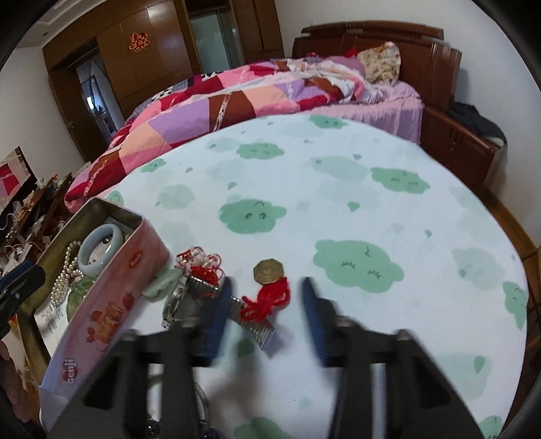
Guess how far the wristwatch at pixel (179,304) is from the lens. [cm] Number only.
12.6
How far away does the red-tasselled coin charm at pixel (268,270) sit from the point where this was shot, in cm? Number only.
15.5
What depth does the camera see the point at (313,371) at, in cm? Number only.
10.1
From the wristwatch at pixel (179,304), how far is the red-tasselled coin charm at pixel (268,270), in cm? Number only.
7.1
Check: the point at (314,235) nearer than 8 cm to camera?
no
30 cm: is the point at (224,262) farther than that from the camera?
no
